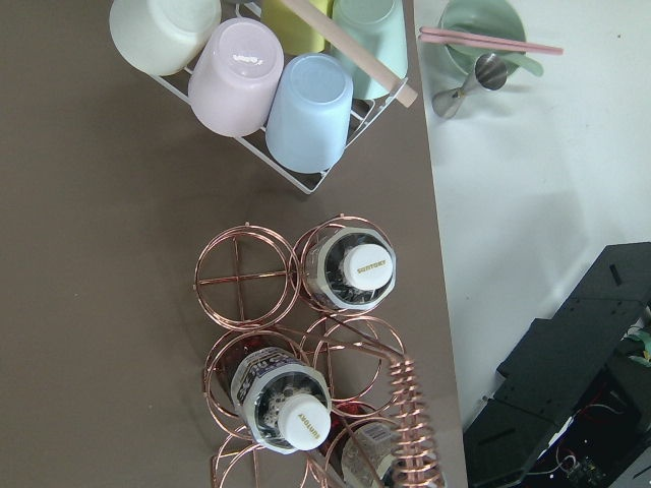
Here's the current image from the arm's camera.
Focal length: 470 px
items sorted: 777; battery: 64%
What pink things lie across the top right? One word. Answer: Chopsticks
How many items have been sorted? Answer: 777 items have been sorted.
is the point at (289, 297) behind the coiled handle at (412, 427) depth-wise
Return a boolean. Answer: true
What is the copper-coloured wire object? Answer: It is a wire bottle holder with round slots.
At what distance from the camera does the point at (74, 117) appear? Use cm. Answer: 47.2 centimeters
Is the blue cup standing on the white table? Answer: No, the blue cup is upside down in a wire rack on the brown surface.
